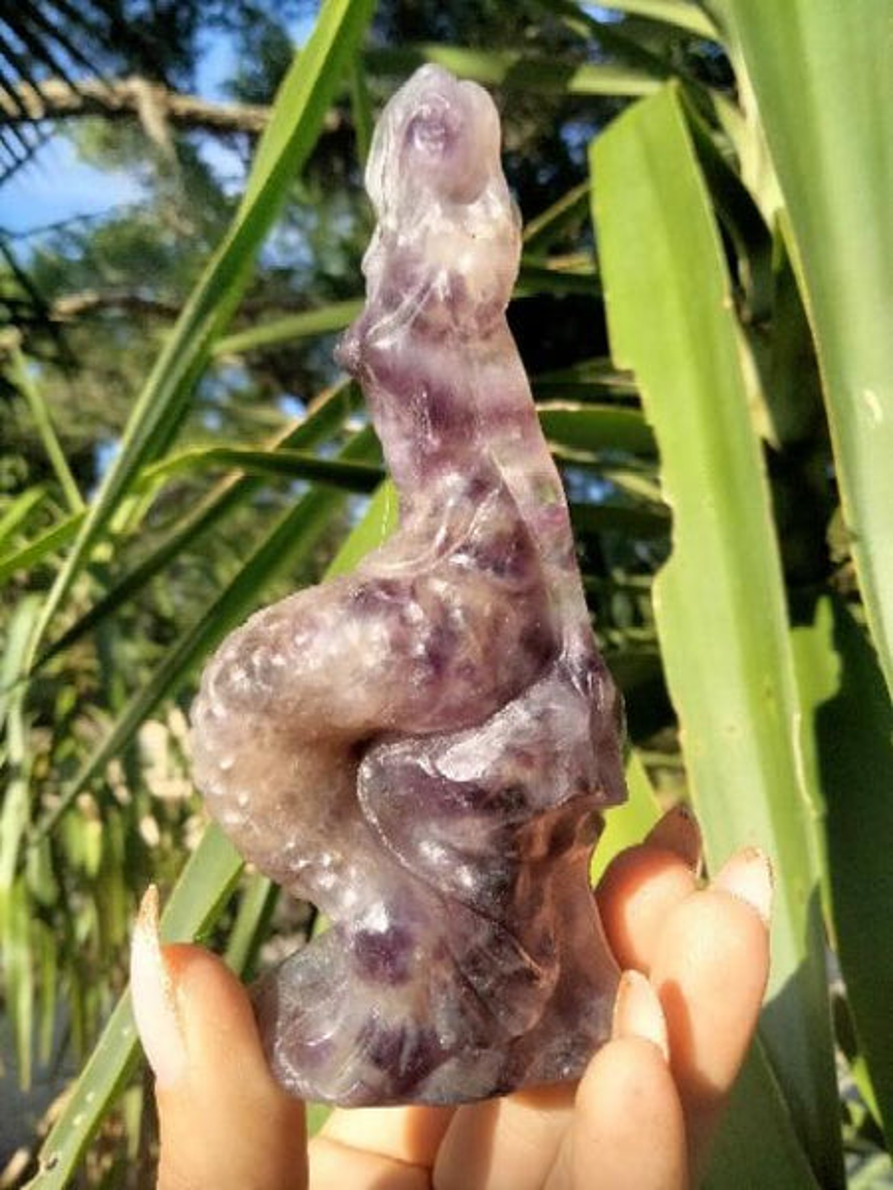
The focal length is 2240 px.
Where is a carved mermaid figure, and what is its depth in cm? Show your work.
Position in the image: (431, 685)
Edge pixels: (423, 1097), (447, 74)
Size in the image = √((447 - 423)² + (1097 - 74)²) = 1023 px
True size ≈ 13.0 cm
Distance = focal length · true size / size in the image = 2240 · 13.0 / 1023 = 28.5 cm
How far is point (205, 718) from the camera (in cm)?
27.7
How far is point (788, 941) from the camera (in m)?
0.366
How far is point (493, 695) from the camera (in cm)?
28.1
